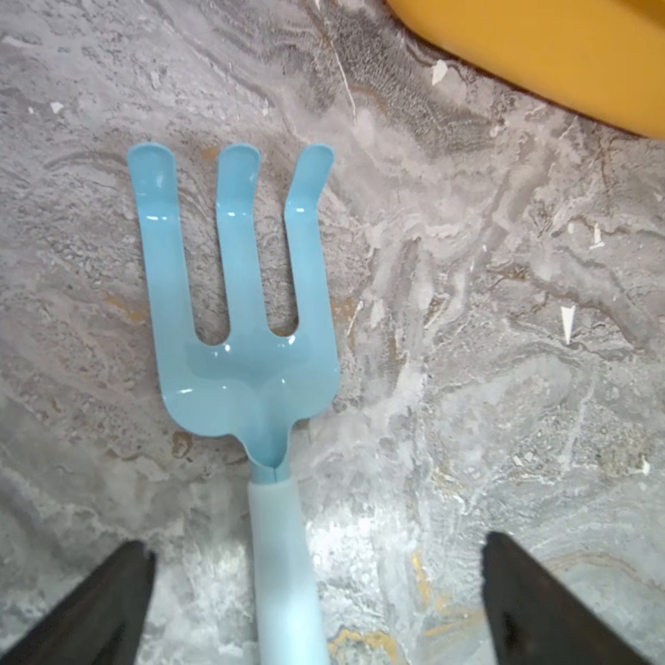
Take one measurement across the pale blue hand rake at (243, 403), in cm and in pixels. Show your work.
True span ≈ 6.0 cm
Edges: (166, 406), (330, 401)
Span in pixels = √((330 − 166)² + (406 − 401)²) = 164 px
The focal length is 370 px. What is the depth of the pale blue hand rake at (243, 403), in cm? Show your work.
Depth = focal length × true span / span in pixels = 370 × 6.0 / 164 = 13.5 cm
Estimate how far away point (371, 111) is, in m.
0.159
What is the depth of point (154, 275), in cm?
12.6
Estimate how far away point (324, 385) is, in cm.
14.6
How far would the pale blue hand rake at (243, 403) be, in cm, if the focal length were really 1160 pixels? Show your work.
Depth = focal length × true span / span in pixels = 1160 × 6.0 / 164 = 42.4 cm
